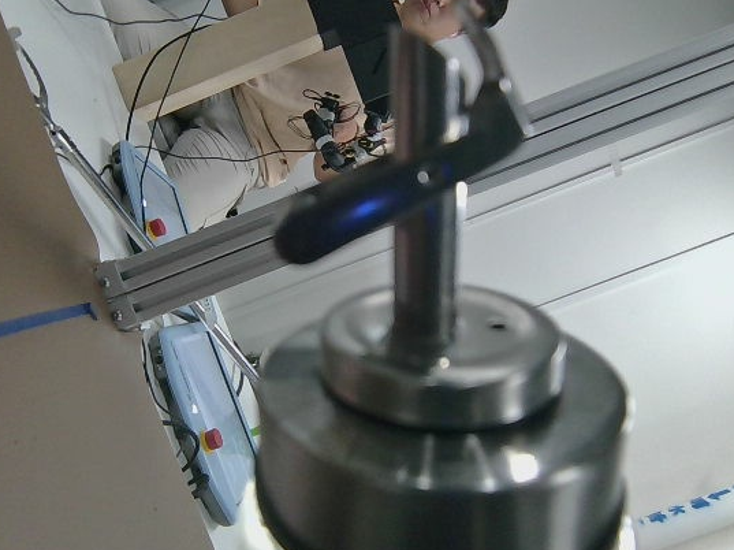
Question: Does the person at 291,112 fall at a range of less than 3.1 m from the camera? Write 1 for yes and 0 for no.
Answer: 1

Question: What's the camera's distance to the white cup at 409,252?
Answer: The camera can't see the white cup from here.

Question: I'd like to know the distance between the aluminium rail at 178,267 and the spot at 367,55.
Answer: Roughly 0.746 m in a straight line.

